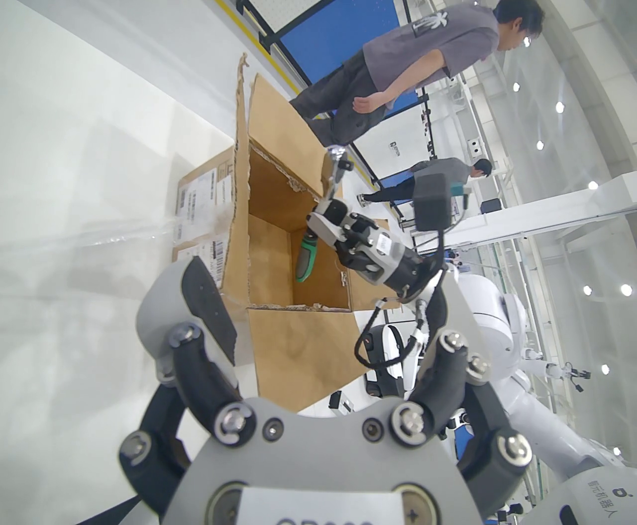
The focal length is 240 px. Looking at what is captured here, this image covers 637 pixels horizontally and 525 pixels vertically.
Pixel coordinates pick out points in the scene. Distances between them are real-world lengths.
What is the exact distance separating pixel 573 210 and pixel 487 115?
282.5 cm

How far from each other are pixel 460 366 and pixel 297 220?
0.528 m

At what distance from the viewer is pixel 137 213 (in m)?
0.329

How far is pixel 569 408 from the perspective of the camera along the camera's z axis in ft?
16.370

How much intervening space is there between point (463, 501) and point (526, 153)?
696.8 centimetres

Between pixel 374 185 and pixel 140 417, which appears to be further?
pixel 374 185

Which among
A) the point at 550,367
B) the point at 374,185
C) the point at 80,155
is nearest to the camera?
the point at 80,155

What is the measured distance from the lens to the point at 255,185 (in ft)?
1.423

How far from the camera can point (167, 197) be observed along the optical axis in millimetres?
373

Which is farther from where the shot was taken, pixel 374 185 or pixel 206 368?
pixel 374 185

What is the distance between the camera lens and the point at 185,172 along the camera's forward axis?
40.8 centimetres

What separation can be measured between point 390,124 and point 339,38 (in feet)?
3.954

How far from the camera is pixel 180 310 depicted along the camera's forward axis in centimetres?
8.1

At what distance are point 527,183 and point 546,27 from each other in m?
2.946

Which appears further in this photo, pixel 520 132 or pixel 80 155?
pixel 520 132

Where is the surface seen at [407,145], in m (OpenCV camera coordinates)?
(1.150, -1.628, 3.290)

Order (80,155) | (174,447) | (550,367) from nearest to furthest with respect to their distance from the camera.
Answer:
(174,447)
(80,155)
(550,367)

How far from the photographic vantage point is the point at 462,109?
16.979 feet

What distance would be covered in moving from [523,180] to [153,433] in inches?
265.23

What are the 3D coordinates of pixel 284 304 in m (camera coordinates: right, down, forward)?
(-0.095, 0.100, 0.563)

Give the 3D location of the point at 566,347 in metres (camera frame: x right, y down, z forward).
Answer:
(5.478, 1.951, 5.027)

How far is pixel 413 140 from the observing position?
320.2 cm

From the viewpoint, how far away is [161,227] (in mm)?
356
